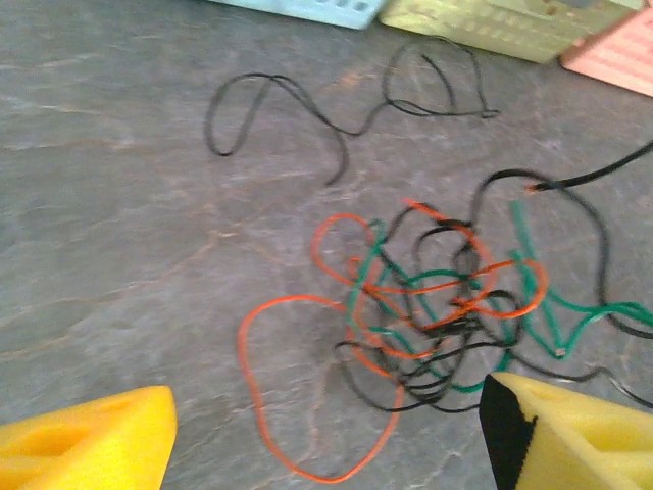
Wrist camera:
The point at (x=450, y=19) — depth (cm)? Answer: around 30.7 centimeters
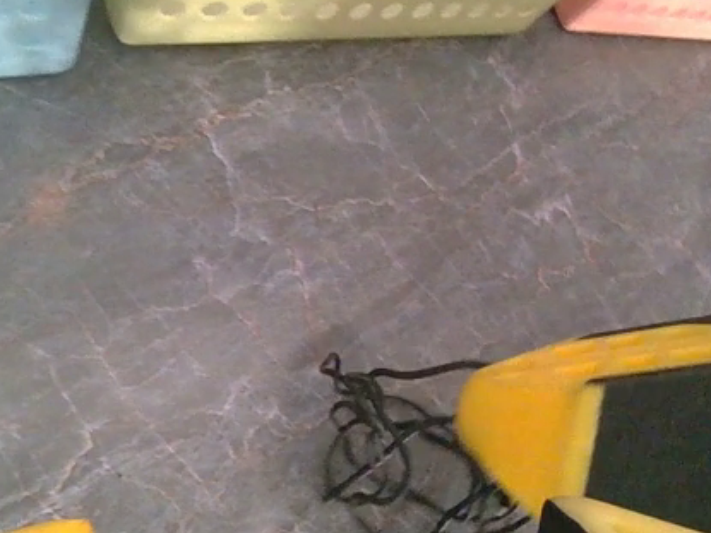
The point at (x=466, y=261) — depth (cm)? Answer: around 27.0 centimeters
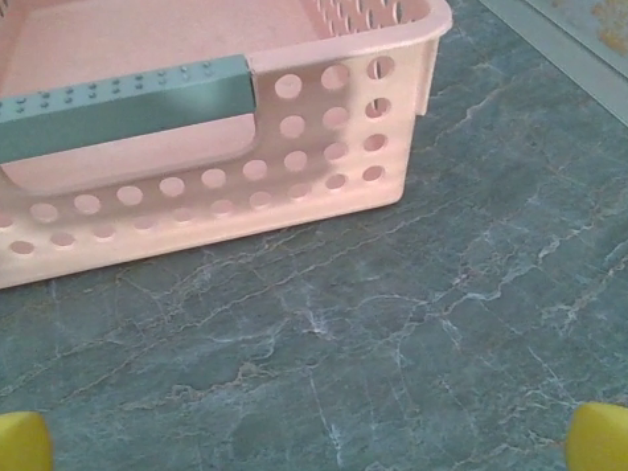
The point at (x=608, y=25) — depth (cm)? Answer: around 37.4 centimeters
